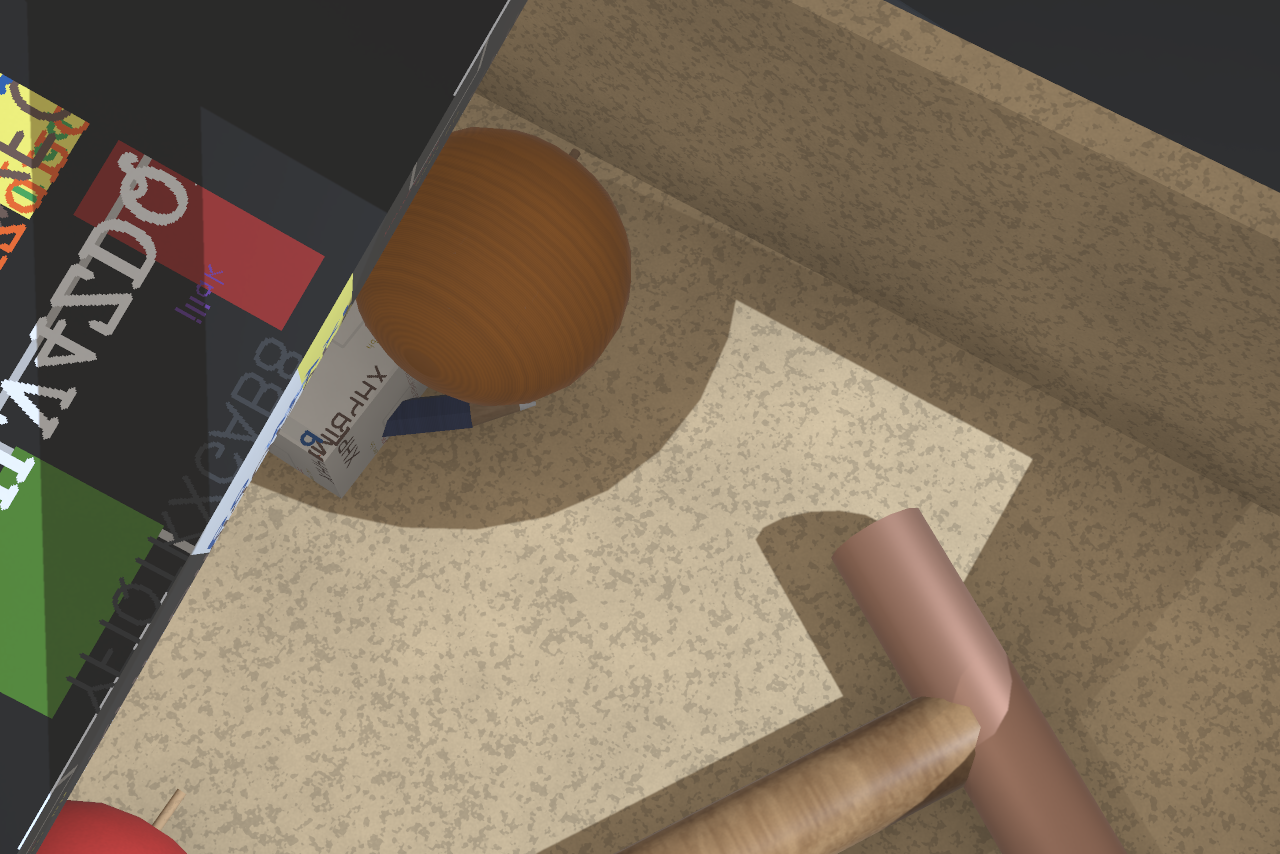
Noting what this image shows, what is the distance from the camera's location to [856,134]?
43.2 cm

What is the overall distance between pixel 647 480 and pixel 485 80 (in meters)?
0.133

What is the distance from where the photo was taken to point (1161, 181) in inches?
15.02

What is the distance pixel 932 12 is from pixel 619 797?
128.1 cm

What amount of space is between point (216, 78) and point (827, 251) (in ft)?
0.673

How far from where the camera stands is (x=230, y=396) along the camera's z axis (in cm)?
33.4

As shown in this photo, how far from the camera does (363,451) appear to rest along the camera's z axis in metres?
0.474

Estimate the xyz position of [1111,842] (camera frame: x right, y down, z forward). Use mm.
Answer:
(114, 100, 420)

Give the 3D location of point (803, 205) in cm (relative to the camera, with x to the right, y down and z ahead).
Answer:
(4.5, -6.1, 47.6)

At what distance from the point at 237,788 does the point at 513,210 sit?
0.167 m

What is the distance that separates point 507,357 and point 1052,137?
0.445ft

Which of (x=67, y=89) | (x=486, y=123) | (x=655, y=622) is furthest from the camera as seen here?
(x=486, y=123)

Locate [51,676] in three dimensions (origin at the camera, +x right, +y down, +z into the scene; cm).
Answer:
(-11.0, 4.7, 32.5)

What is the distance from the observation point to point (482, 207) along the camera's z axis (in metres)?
0.408

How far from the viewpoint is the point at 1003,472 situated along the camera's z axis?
1.577ft

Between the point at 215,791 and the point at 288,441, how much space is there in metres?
0.092

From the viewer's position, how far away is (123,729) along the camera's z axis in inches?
17.94

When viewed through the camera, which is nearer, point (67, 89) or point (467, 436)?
point (67, 89)

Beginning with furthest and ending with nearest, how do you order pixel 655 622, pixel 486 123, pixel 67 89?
pixel 486 123, pixel 655 622, pixel 67 89

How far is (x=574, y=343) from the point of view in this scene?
422 millimetres

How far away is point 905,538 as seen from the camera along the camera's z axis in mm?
446
